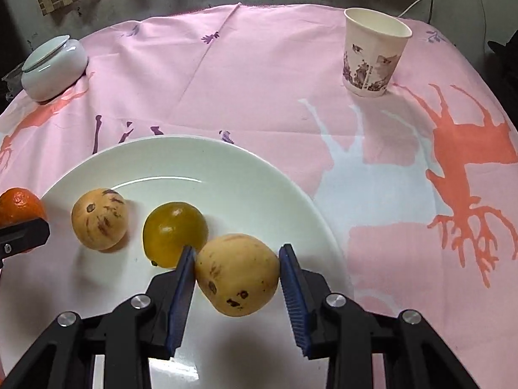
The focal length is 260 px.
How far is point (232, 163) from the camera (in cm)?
18.0
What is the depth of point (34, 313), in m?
0.144
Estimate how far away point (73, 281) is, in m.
0.164
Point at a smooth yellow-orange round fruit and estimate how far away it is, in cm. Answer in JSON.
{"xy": [175, 226], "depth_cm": 14.5}
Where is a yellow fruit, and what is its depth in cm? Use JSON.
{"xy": [237, 268], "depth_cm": 10.1}
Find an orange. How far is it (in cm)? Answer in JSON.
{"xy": [18, 204], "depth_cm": 12.6}
